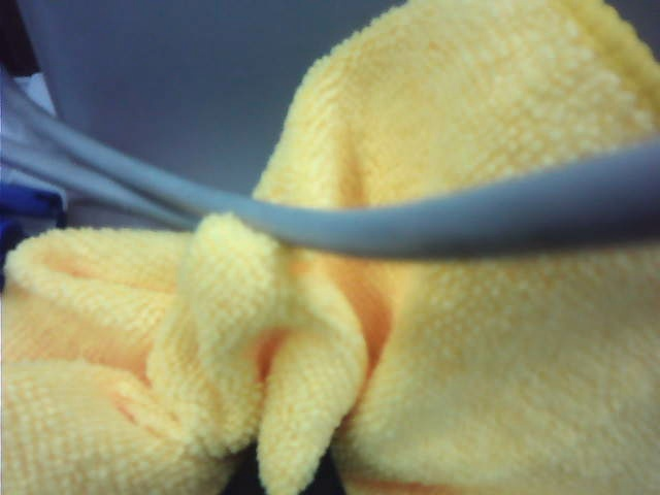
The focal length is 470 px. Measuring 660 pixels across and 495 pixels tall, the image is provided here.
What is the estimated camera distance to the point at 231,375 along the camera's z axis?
88mm

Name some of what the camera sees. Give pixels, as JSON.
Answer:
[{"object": "grey cable", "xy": [433, 226]}, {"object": "rag", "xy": [464, 341]}]

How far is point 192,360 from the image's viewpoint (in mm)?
91

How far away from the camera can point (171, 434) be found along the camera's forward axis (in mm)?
87

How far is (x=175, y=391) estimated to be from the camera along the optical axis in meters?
0.09
